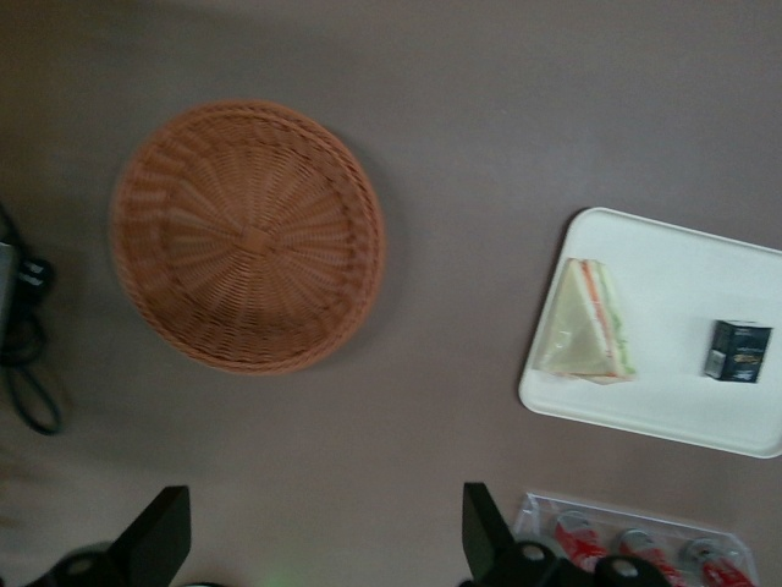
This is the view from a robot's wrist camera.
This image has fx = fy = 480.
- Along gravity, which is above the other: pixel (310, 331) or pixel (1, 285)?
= pixel (1, 285)
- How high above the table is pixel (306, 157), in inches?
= 0.8
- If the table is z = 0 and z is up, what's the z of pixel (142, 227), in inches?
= 1.3
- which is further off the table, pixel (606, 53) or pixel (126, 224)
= pixel (126, 224)
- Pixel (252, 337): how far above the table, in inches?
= 0.8
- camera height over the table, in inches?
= 22.1
